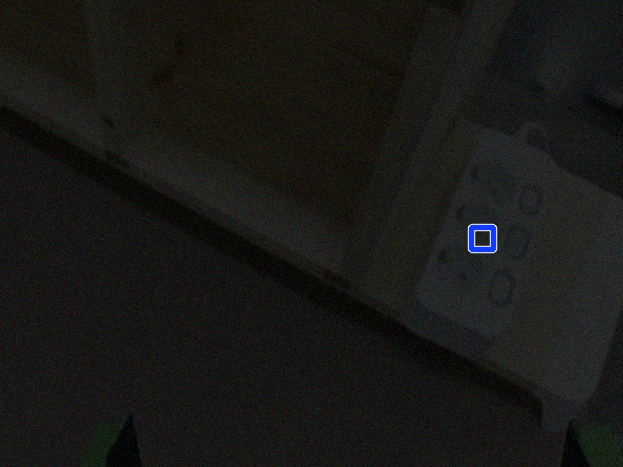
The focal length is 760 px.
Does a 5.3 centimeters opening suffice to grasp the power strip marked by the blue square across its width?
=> no
